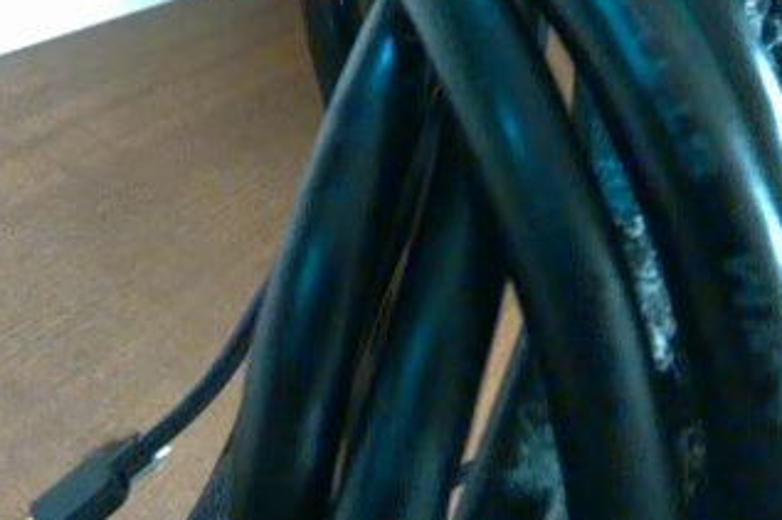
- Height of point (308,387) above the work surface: 0.34 m
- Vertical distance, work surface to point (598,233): 0.36 m
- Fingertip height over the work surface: 0.31 m
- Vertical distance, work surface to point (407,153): 0.36 m
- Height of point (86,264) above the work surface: 0.00 m
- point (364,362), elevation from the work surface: 0.34 m
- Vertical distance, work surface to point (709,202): 0.37 m
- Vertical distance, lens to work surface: 0.39 m
